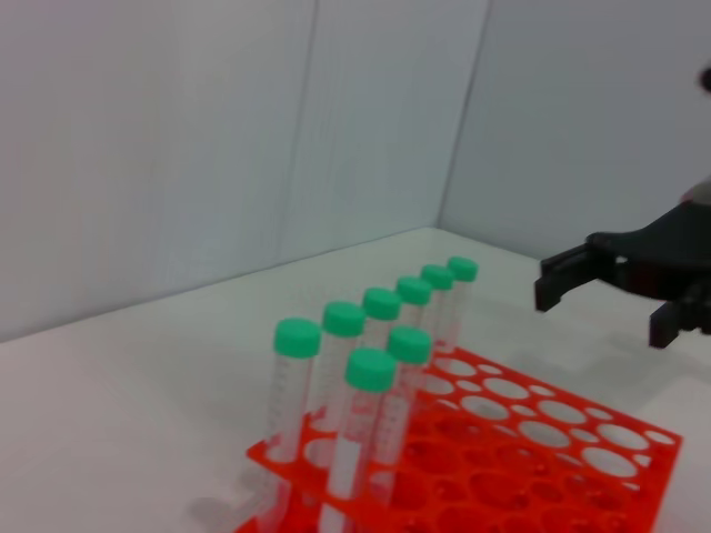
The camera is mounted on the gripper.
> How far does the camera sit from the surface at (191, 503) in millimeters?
367 millimetres
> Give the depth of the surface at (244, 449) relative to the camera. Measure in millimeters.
421 millimetres
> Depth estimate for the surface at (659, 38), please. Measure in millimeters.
829 millimetres
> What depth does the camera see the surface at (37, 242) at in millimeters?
490 millimetres
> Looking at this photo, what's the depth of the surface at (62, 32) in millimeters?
450 millimetres
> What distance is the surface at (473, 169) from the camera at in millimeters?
986 millimetres
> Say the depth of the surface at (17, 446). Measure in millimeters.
386 millimetres
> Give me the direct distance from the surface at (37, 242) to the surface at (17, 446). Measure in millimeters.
163 millimetres
